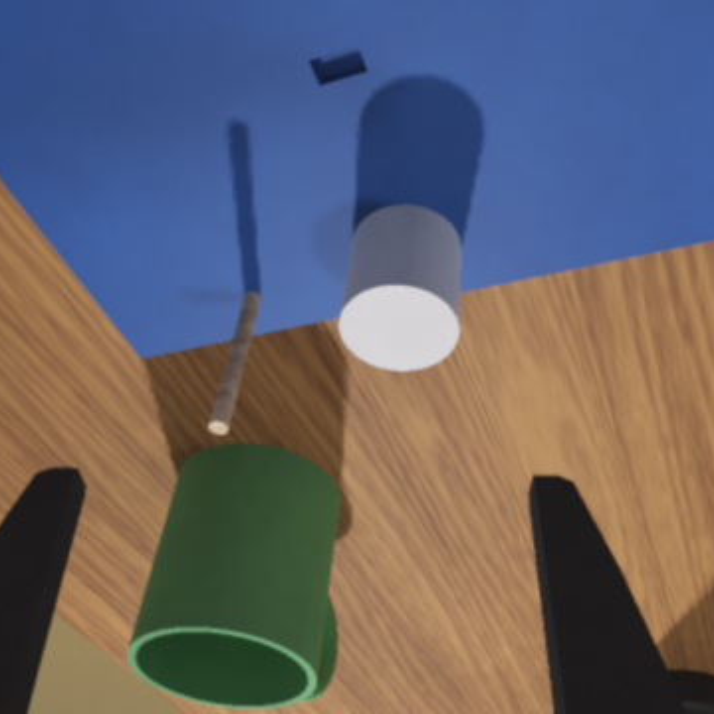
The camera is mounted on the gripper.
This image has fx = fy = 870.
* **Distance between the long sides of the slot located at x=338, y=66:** 0.007 m
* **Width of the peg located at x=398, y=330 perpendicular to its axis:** 0.030 m
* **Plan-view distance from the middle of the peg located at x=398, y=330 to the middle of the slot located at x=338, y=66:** 0.057 m
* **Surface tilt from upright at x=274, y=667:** 0°
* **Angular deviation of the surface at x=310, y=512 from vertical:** 0°
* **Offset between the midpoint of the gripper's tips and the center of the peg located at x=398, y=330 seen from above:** 0.044 m
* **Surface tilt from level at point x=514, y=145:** 0°
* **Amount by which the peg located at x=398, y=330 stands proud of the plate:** 0.032 m
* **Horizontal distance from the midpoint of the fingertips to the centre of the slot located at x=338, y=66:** 0.013 m
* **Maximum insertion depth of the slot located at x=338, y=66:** 0.004 m
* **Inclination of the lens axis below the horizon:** 43°
